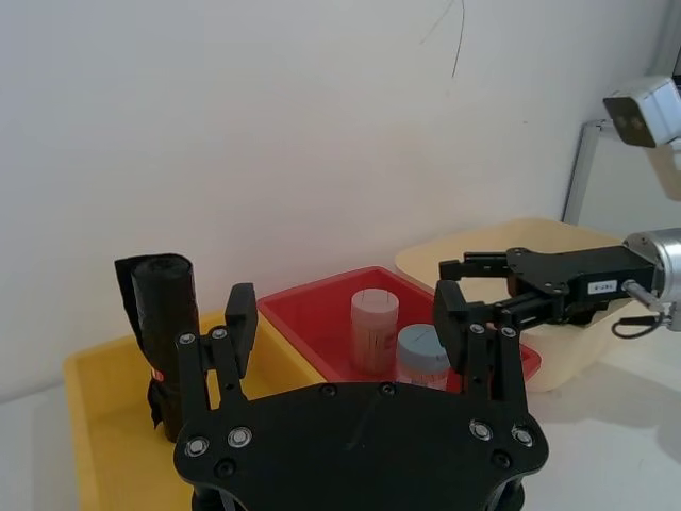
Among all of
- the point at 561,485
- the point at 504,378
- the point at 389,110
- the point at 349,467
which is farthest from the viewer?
the point at 389,110

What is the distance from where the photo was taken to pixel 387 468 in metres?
0.101

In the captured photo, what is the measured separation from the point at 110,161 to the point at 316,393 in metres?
0.381

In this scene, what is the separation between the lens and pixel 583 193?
2.976 ft

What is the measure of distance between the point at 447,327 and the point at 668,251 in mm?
253

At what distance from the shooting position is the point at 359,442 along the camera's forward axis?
0.354 feet

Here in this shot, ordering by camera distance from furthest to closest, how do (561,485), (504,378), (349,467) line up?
(561,485) > (504,378) > (349,467)

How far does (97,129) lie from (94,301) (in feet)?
0.591

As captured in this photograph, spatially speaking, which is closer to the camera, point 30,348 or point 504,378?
point 504,378

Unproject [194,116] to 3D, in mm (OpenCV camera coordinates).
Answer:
(-152, -147, 437)

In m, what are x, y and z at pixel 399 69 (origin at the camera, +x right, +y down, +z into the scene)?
(0.081, -0.254, 0.564)

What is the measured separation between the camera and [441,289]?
6.97 inches

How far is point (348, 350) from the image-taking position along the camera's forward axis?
54.4 centimetres

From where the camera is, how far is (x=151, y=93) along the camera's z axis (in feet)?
1.349

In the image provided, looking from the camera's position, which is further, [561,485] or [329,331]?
[329,331]

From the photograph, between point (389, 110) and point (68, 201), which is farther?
point (389, 110)

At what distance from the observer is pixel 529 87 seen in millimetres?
734

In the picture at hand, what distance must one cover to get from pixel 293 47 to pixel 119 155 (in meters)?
0.226

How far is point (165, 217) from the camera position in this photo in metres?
0.454

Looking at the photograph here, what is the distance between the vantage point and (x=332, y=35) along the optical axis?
499 millimetres

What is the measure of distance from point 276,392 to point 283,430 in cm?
36.2

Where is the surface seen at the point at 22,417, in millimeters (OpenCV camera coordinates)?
(-325, 165, 425)

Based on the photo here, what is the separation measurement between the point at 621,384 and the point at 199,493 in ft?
1.777
